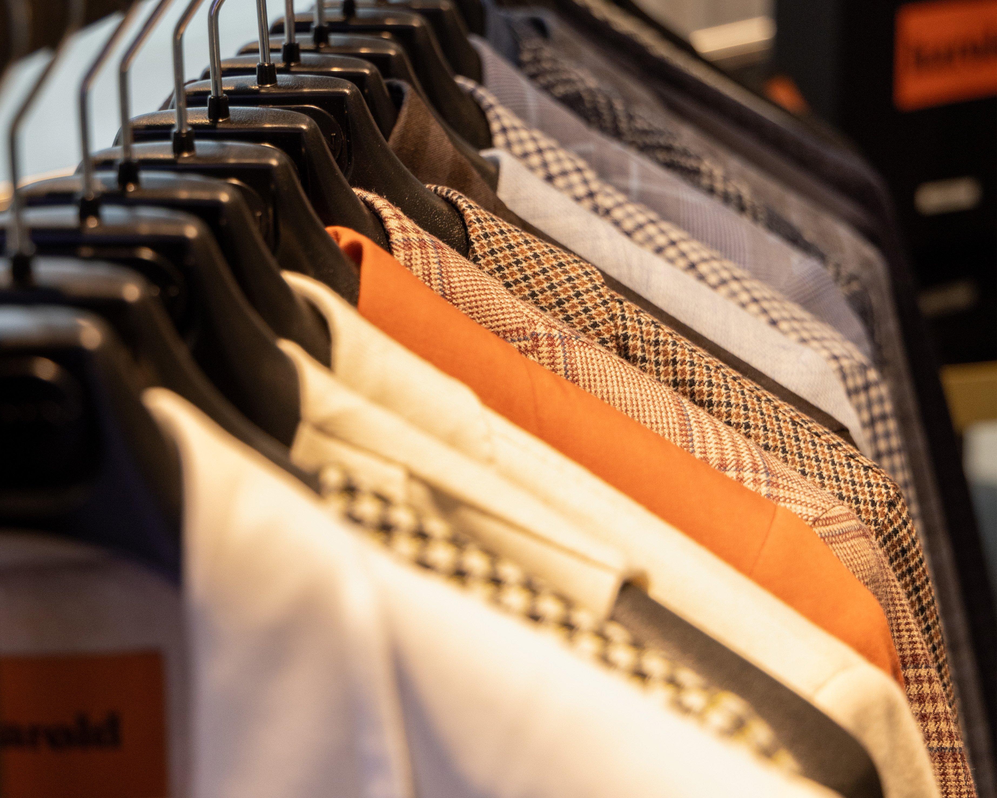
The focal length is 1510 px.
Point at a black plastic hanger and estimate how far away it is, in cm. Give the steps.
Position in the image: (221, 226)
Opposite edges: (48, 179), (326, 331)
Apparent size = √((326 - 48)² + (331 - 179)²) = 317 px
Physical size ≈ 9.4 cm
Distance from the camera = focal length · physical size / apparent size = 1510 · 9.4 / 317 = 44.8 cm
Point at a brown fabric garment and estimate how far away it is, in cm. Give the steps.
Position in the image: (697, 422)
Opposite edges: (358, 193), (971, 776)
Apparent size = √((971 - 358)² + (776 - 193)²) = 846 px
Physical size ≈ 29.7 cm
Distance from the camera = focal length · physical size / apparent size = 1510 · 29.7 / 846 = 53.0 cm
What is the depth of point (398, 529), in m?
0.406
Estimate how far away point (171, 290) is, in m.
0.424
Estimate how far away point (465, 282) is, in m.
0.526
